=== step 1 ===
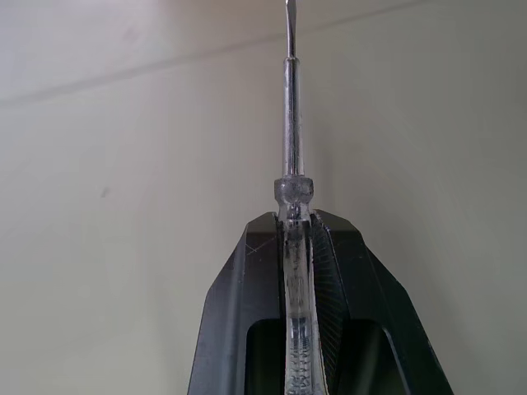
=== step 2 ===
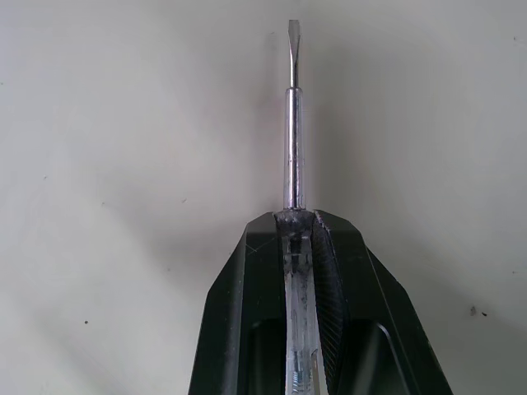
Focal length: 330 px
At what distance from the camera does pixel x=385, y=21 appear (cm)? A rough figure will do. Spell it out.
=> Ten centimetres
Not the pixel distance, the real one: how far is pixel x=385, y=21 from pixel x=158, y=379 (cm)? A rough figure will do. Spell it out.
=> Thirteen centimetres
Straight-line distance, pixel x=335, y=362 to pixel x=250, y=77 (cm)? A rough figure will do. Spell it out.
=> Eight centimetres
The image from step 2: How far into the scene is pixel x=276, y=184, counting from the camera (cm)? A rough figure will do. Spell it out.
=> Ten centimetres
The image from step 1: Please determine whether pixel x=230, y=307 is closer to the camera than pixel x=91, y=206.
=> Yes
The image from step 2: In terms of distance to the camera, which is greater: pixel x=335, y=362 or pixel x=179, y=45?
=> Pixel x=179, y=45
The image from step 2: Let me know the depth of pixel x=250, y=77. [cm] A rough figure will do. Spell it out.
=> Ten centimetres
